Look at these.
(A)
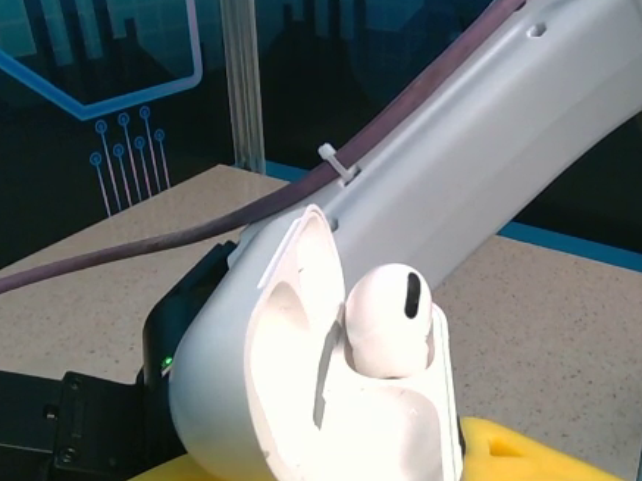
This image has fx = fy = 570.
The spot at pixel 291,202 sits 0.22 meters from the camera.
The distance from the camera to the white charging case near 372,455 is 0.07 meters.
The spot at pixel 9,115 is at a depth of 0.68 meters.
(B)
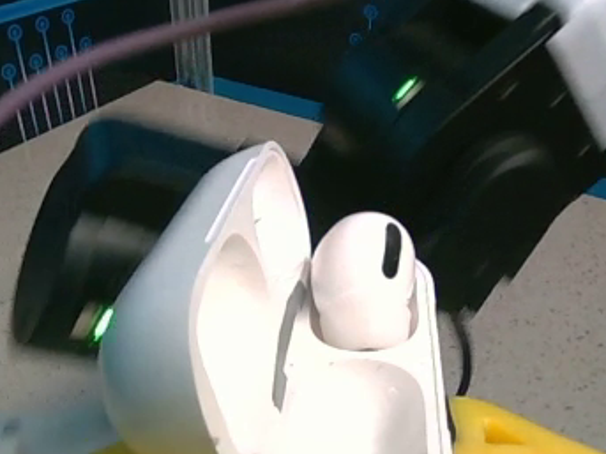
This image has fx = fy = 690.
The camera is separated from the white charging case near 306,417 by 0.08 meters.
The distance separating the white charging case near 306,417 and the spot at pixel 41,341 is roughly 0.12 meters.
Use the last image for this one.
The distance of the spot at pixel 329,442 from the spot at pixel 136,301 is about 0.03 meters.
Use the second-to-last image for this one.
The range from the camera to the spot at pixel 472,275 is 0.67 meters.
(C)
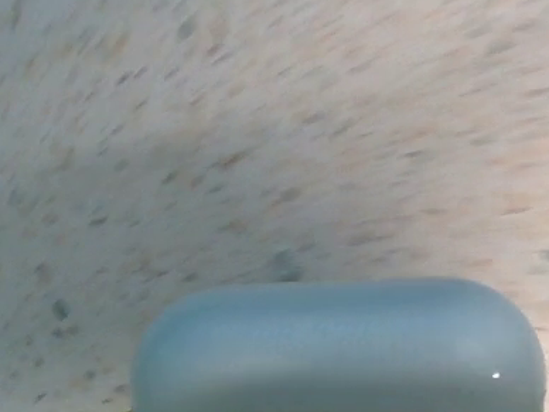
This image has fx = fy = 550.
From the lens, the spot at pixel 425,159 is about 0.15 meters away.
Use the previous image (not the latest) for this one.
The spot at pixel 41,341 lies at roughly 0.18 meters from the camera.
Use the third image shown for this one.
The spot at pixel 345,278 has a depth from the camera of 0.15 meters.
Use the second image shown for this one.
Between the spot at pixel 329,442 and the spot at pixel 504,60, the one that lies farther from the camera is the spot at pixel 504,60.
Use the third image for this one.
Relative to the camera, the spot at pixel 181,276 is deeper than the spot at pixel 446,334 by 0.09 meters.
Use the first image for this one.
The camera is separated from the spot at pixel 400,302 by 0.09 meters.
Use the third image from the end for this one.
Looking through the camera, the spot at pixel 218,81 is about 0.93 meters away.
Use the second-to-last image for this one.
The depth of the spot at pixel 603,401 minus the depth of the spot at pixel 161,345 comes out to 0.42 meters.
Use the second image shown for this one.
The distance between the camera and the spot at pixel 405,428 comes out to 0.08 meters.
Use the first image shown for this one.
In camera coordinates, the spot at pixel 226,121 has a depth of 0.97 meters.
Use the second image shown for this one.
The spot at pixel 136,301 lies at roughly 0.06 meters from the camera.
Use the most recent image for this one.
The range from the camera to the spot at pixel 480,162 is 0.14 meters.
